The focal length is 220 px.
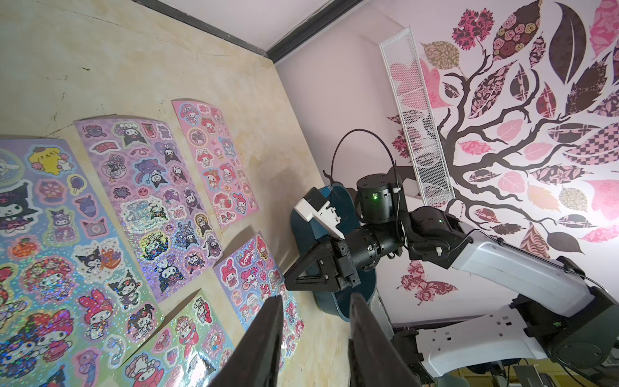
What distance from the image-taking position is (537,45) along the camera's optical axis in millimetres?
514

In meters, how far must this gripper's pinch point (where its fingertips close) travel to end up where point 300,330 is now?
0.33

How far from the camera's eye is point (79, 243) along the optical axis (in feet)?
0.54

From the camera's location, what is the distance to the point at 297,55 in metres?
0.67

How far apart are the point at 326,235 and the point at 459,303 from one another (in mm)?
698

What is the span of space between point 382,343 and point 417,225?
12.16 inches

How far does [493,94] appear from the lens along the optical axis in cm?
56.4

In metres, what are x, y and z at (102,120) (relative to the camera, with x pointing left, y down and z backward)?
(0.197, -0.057, -0.203)

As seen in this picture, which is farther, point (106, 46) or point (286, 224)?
point (286, 224)

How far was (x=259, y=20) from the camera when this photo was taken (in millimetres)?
515

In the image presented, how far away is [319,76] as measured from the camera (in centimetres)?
67.1

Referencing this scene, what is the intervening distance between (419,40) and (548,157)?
1.459 ft

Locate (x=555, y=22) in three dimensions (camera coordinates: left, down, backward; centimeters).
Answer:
(-56.1, -35.0, -49.5)

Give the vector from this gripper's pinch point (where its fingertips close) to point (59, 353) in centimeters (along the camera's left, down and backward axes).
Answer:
(16.4, 5.2, -4.6)

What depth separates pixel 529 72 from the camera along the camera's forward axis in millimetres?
531

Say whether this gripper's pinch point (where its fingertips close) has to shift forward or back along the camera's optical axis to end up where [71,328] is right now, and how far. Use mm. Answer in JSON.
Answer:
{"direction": "forward", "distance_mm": 53}

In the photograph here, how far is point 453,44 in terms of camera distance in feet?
1.83

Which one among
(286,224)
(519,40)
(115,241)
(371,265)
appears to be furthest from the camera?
(519,40)

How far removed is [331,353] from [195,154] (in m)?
0.42

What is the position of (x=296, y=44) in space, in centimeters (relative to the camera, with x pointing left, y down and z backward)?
(4.5, -39.3, -64.4)

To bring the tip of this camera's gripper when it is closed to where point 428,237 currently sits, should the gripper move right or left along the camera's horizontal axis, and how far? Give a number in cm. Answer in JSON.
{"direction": "right", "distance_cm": 17.1}

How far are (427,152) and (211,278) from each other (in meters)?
0.63

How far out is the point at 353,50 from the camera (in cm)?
62.7

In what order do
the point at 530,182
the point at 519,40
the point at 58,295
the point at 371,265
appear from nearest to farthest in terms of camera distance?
the point at 58,295 < the point at 371,265 < the point at 519,40 < the point at 530,182

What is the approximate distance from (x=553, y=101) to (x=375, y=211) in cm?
58.4

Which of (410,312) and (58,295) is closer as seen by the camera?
(58,295)

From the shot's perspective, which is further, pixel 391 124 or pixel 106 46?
pixel 391 124
